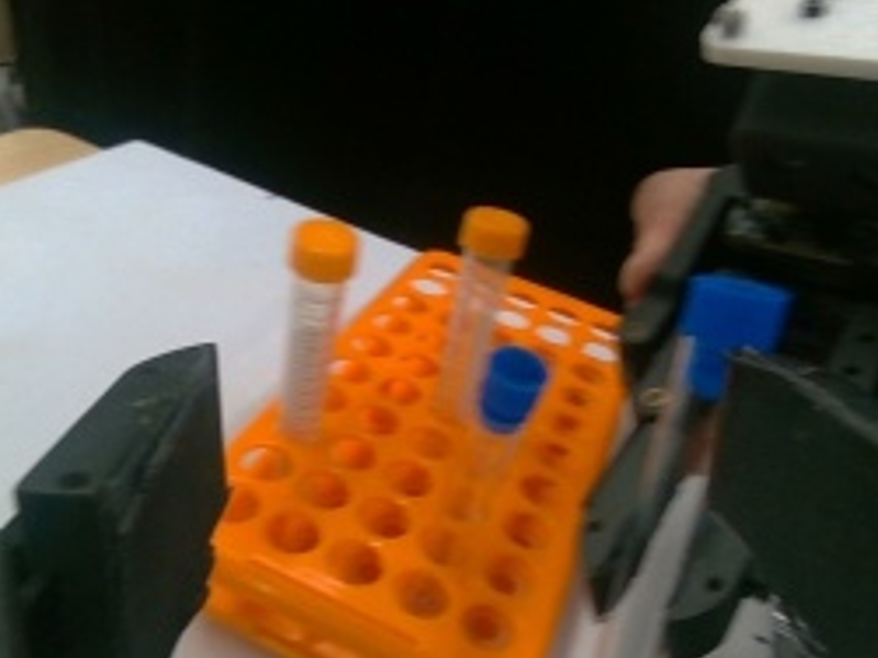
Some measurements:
the blue cap at (732, 316) range from camera	0.13 meters
width of the orange cap at (323, 253)	0.02 meters
the orange cap at (323, 253) depth from viewpoint	0.22 meters
